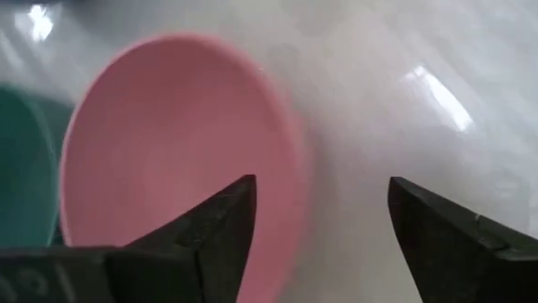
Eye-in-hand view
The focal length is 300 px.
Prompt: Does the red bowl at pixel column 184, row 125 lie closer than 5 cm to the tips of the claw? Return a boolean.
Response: False

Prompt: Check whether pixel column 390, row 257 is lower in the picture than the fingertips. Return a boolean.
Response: True.

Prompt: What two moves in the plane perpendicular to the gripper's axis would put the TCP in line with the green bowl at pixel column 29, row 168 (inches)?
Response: To line the gripper up with the green bowl at pixel column 29, row 168 in its own frame, it should move 9.5 in to the left and 2.4 in down.

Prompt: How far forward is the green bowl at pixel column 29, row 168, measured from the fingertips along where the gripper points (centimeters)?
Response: The green bowl at pixel column 29, row 168 lies ahead of the gripper tips, along the gripper axis, by 13.5 cm.

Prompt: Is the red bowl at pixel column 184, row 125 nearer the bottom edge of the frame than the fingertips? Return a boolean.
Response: False.

